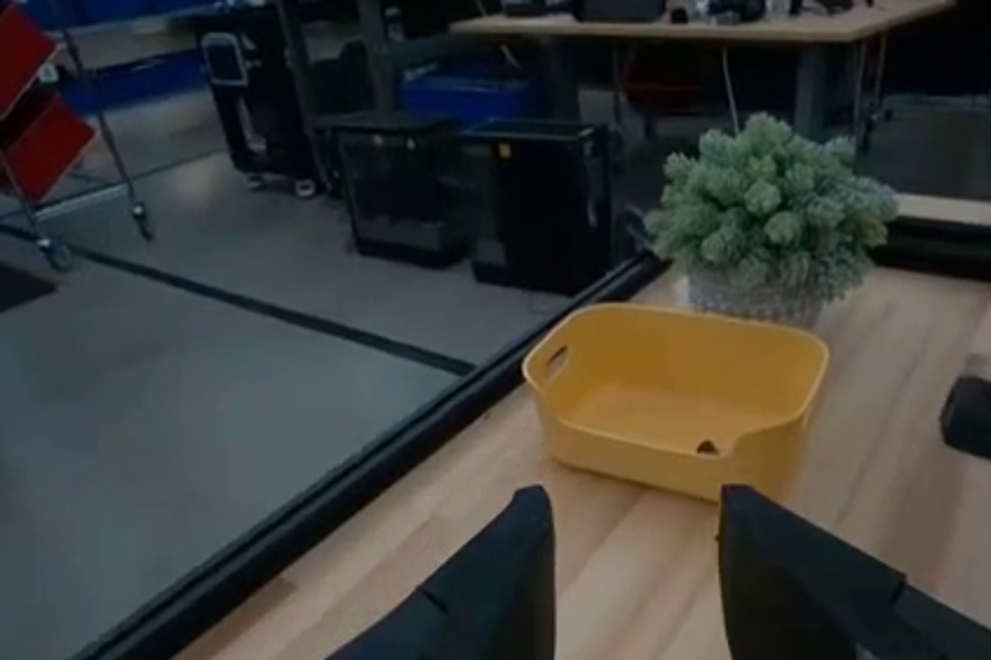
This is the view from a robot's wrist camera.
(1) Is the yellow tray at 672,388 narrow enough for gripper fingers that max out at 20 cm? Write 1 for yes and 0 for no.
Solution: 1
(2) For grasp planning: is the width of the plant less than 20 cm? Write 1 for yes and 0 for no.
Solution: 1
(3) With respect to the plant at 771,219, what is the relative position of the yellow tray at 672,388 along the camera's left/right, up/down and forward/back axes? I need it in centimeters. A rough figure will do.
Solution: 6 cm left / 10 cm down / 2 cm forward
